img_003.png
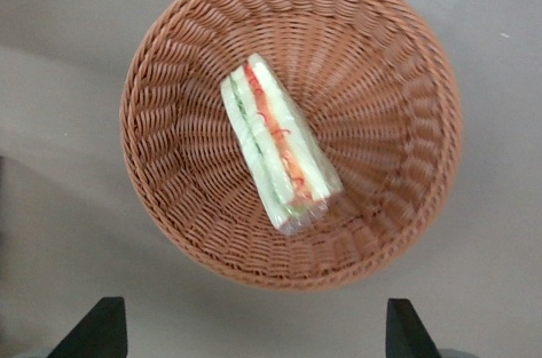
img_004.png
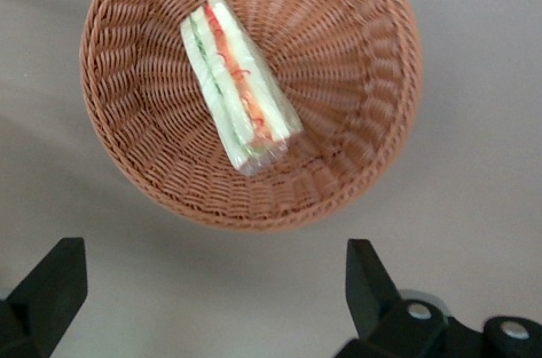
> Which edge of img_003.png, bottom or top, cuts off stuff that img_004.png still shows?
bottom
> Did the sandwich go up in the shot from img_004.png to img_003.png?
no
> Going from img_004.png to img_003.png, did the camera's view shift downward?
no
